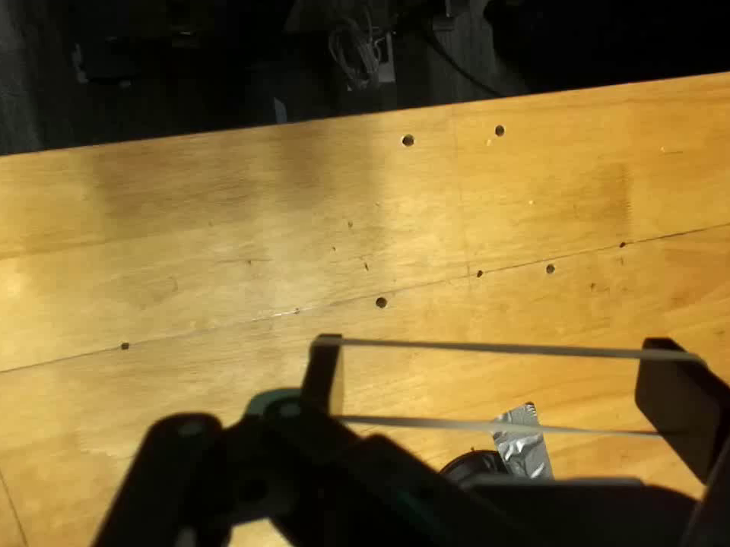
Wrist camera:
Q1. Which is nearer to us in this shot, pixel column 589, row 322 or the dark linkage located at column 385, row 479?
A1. It looks like the dark linkage located at column 385, row 479 is nearer.

